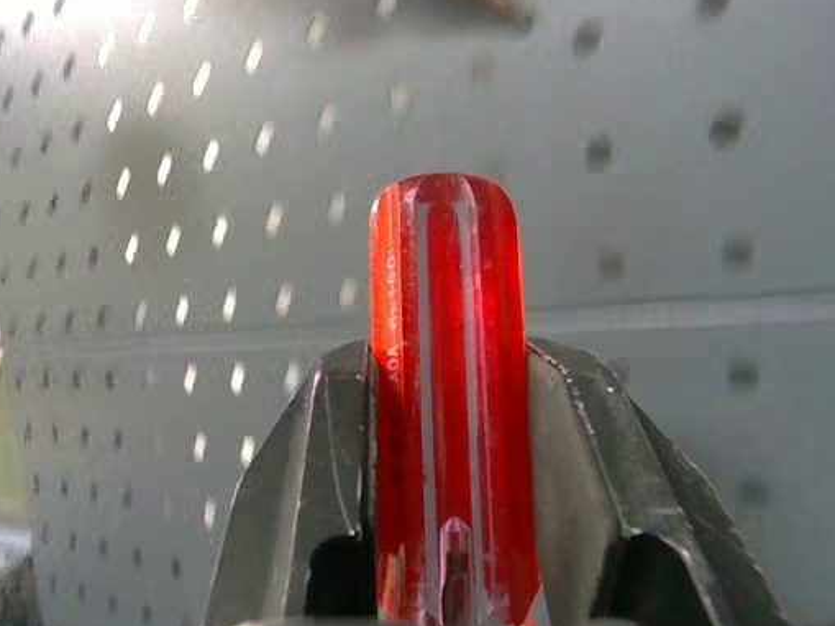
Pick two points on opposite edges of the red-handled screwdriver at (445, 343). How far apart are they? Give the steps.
Physical size ≈ 6.0 cm
Edges: (437, 174), (458, 598)
Apparent size = √((458 - 437)² + (598 - 174)²) = 425 px
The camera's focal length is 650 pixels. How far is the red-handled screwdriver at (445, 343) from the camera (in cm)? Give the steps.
Distance from the camera = focal length · physical size / apparent size = 650 · 6.0 / 425 = 9.2 cm
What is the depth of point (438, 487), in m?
0.087
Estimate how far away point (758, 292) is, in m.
0.124
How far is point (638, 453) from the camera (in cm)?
6.9
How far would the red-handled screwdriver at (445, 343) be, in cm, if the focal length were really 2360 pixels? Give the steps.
Distance from the camera = focal length · physical size / apparent size = 2360 · 6.0 / 425 = 33.3 cm
